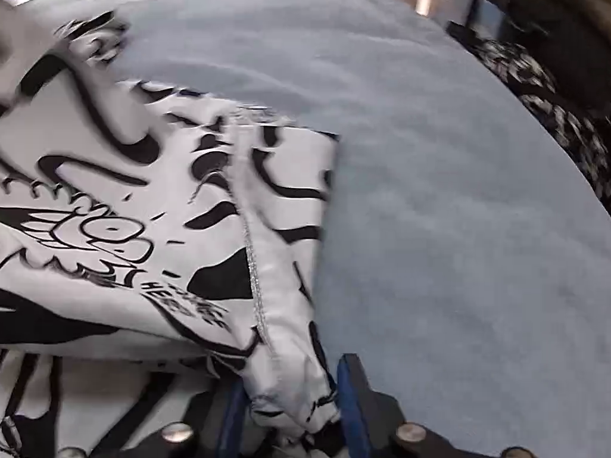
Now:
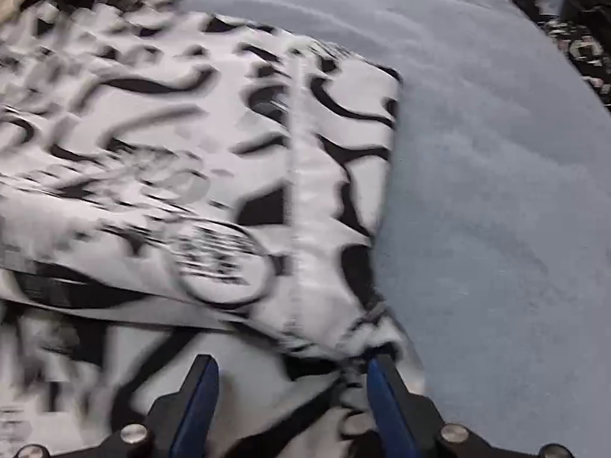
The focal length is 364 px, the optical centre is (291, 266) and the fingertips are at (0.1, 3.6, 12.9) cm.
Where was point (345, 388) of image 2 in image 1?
out of view
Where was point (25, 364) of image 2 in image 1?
out of view
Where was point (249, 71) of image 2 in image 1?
[192, 143]
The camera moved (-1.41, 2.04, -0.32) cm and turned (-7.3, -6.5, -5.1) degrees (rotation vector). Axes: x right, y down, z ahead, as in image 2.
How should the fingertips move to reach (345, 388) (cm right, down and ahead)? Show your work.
In image 1: out of view, so can't triangulate
Estimated depth: about 13.4 cm
Right of the camera: about 2.1 cm
Down from the camera: about 4.7 cm
Offset = (right, down, depth) - fingertips = (2.1, 4.7, 13.4) - (0.1, 3.6, 12.9) = (2.0, 1.1, 0.5) cm
Between the fingers? maybe
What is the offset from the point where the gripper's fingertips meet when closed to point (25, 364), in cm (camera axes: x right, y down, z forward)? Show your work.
In image 1: out of view, so can't triangulate
Estimated depth: about 14.2 cm
Right of the camera: about -13.4 cm
Down from the camera: about 4.9 cm
Offset = (right, down, depth) - fingertips = (-13.4, 4.9, 14.2) - (0.1, 3.6, 12.9) = (-13.5, 1.3, 1.3) cm
Between the fingers? no
